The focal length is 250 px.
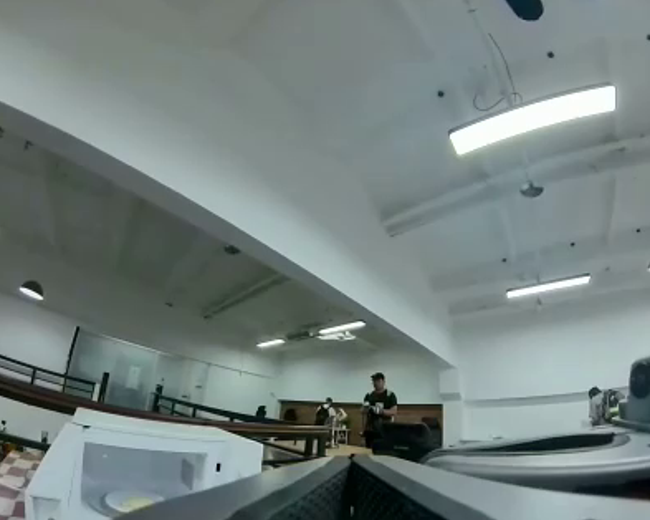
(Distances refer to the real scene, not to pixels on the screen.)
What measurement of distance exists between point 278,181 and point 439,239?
2.45 meters

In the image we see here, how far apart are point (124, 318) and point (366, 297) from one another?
5618 mm

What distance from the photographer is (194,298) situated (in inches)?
226.92

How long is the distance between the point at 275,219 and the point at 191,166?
685 mm

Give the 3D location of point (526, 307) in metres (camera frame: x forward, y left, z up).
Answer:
(3.812, -3.757, -0.669)

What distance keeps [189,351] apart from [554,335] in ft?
25.98

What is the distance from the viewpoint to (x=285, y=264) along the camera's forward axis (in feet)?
6.33

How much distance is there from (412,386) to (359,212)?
3.80 meters

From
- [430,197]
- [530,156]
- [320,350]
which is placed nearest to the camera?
[530,156]

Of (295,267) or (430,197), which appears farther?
(430,197)

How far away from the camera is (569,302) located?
132.73 inches

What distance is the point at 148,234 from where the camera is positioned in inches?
156.01

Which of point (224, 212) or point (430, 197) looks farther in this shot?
point (430, 197)

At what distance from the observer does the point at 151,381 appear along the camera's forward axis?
5015 mm

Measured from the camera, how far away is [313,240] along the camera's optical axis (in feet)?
7.16

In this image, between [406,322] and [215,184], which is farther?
[406,322]

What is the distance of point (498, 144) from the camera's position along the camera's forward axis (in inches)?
90.03

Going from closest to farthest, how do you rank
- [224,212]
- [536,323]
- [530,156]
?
[224,212] < [530,156] < [536,323]

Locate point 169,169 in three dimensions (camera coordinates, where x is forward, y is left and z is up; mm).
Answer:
(1420, 915, 576)

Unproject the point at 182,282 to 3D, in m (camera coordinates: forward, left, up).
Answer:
(5.187, 3.116, -0.363)

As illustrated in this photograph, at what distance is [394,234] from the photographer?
3317mm

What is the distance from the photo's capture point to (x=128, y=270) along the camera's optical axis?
4937mm

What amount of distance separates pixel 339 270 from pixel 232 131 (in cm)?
145.6
